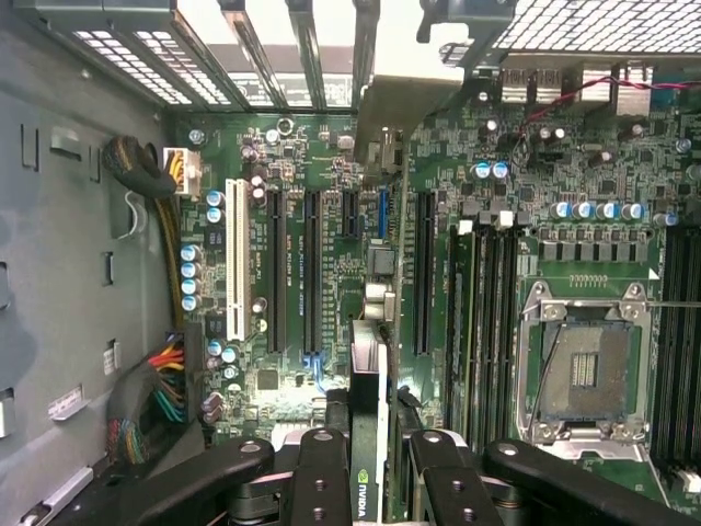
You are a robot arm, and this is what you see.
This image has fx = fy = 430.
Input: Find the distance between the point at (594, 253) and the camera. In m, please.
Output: 0.237 meters.
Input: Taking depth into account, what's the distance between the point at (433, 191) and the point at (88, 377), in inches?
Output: 7.3 inches.
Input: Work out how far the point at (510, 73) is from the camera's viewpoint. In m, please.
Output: 0.215 meters.
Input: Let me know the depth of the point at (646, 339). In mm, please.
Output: 246 millimeters.
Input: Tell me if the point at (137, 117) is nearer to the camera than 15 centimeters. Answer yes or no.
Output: No.
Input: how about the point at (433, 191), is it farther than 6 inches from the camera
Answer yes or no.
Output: Yes.
